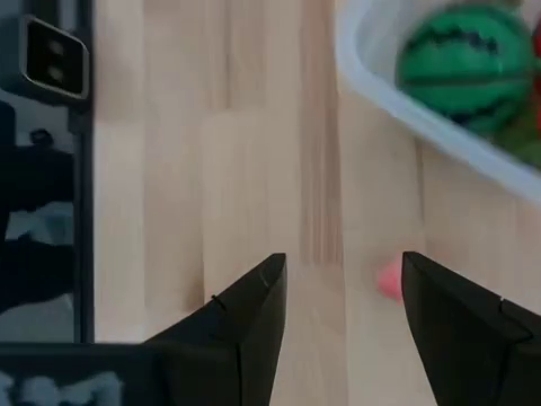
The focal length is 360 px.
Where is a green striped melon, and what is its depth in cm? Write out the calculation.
Position in the image: (468, 62)
Edges: (416, 28), (531, 92)
Apparent size = sqrt((531 - 416)^2 + (92 - 28)^2) = 132 px
Real size ≈ 5.4 cm
Depth = focal length * real size / apparent size = 360 * 5.4 / 132 = 14.7 cm
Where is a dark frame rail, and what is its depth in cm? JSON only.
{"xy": [85, 214], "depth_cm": 25.3}
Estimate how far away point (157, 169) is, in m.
0.24
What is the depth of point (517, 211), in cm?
18.1
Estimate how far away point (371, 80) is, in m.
0.13
